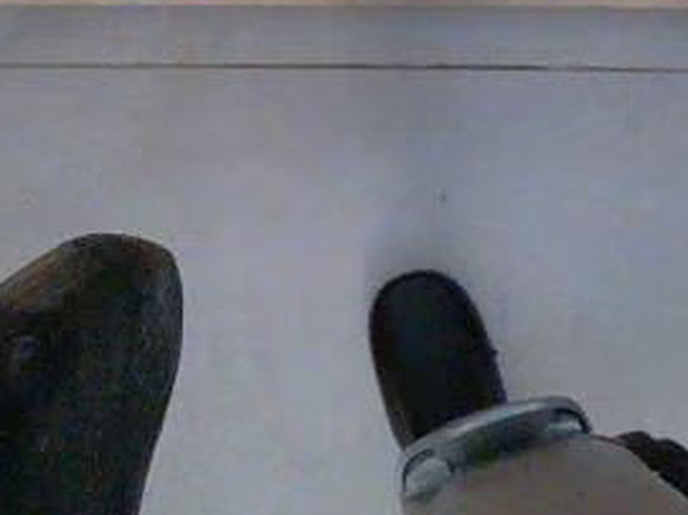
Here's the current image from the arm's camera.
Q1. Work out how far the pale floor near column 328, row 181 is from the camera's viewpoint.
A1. 0.631 metres

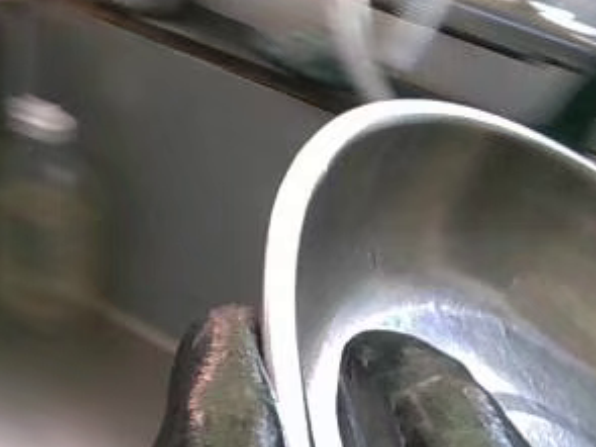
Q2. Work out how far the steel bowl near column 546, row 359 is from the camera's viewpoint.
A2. 0.193 metres

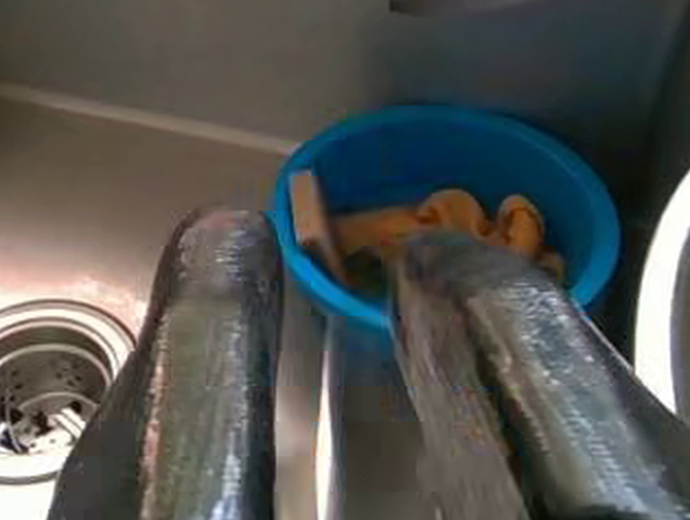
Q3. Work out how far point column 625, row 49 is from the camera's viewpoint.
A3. 0.424 metres

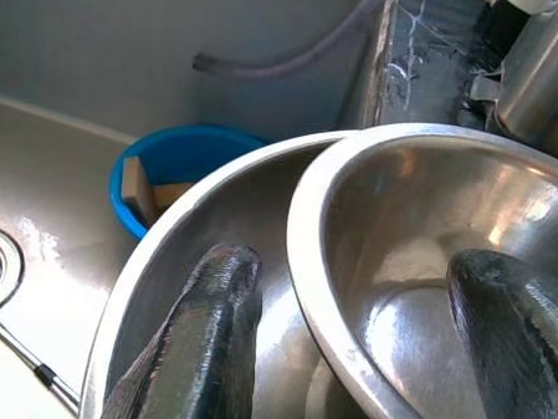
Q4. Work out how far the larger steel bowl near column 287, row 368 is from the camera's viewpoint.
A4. 0.140 metres

